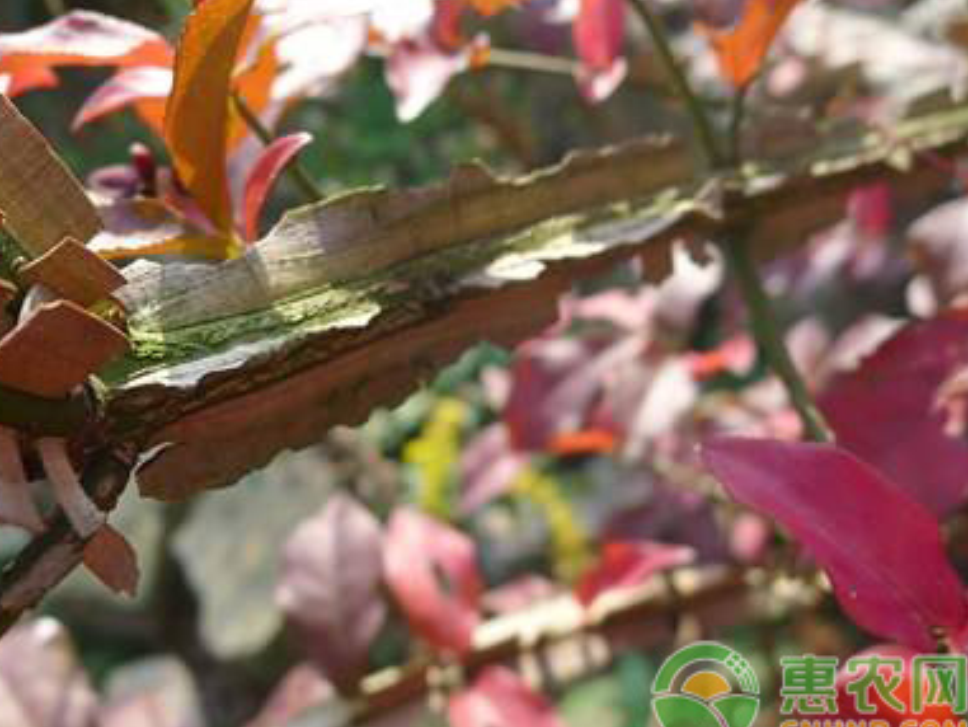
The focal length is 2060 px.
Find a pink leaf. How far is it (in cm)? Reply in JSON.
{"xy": [849, 532], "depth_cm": 16.9}
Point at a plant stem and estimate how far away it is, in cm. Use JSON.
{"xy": [735, 237], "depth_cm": 21.9}
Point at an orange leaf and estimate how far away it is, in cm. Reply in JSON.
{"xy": [214, 80], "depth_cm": 16.6}
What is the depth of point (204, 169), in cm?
17.5
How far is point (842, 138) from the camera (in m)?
0.230
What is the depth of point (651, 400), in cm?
27.5
